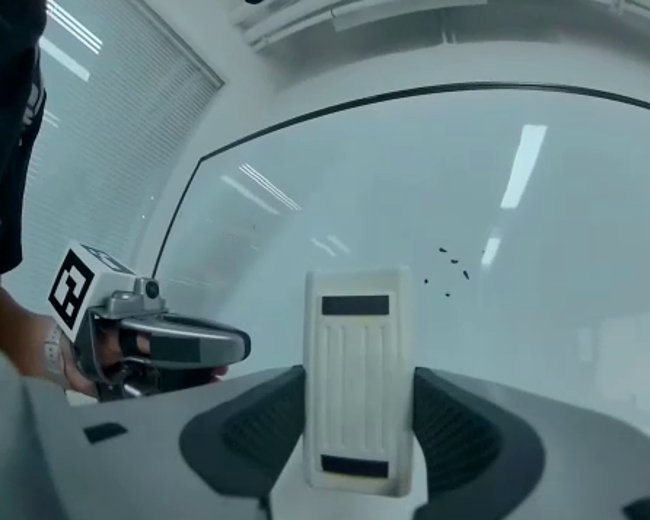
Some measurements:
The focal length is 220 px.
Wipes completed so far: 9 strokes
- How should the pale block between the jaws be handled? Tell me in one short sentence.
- Grip it firmly by its two long sides so it doesn't slip or twist.
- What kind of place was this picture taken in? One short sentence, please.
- It is an indoor room with pale walls, window blinds and a large glossy whiteboard.
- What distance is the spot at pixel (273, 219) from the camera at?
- 375 mm
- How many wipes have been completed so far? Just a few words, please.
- 9 strokes
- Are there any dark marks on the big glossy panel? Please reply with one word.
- Yes
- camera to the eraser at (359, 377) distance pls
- 89 mm
